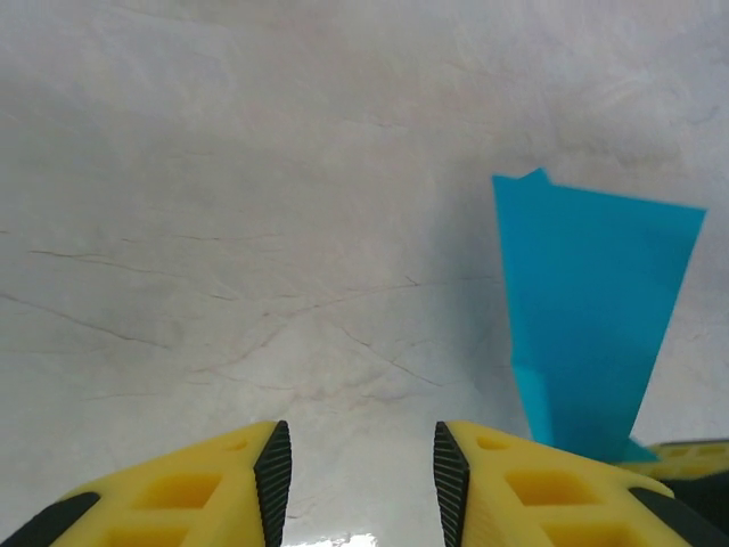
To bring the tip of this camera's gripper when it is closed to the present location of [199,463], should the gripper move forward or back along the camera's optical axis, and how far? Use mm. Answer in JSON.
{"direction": "back", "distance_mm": 21}

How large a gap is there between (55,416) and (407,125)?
0.19m

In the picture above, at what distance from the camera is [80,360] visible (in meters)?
0.15

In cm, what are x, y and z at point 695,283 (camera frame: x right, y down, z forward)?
(26.6, 0.6, 34.9)

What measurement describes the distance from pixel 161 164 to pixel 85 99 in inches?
1.30

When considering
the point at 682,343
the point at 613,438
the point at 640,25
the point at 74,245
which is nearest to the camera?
the point at 74,245

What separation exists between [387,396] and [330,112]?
134mm

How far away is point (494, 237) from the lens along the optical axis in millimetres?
250

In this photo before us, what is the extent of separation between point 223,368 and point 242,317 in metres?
0.02

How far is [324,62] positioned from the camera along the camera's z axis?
0.690 ft

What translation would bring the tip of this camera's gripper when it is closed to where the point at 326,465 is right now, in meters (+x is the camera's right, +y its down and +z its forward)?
(-0.014, 0.045, 0.094)

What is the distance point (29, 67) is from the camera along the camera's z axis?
153 millimetres

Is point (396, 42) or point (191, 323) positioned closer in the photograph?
point (191, 323)

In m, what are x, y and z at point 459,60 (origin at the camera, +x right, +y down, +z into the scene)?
(0.058, -0.122, 0.253)

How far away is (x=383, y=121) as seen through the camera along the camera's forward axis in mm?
222

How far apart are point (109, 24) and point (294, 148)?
82 millimetres

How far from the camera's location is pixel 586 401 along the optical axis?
0.585 ft

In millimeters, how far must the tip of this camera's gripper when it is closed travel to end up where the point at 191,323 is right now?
100

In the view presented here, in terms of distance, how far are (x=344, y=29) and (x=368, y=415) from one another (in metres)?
0.18

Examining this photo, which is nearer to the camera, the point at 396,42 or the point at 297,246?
the point at 297,246

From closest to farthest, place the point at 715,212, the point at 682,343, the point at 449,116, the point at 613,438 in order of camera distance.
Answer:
the point at 613,438
the point at 449,116
the point at 682,343
the point at 715,212

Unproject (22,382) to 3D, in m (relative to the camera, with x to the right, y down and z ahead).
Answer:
(-0.108, 0.034, 0.142)

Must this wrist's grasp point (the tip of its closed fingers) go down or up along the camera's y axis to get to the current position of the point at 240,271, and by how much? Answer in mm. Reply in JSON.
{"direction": "up", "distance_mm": 36}

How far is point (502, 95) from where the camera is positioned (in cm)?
26.7

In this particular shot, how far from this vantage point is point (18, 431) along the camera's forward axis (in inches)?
5.50

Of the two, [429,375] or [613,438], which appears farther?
[429,375]

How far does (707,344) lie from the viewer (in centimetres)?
34.7
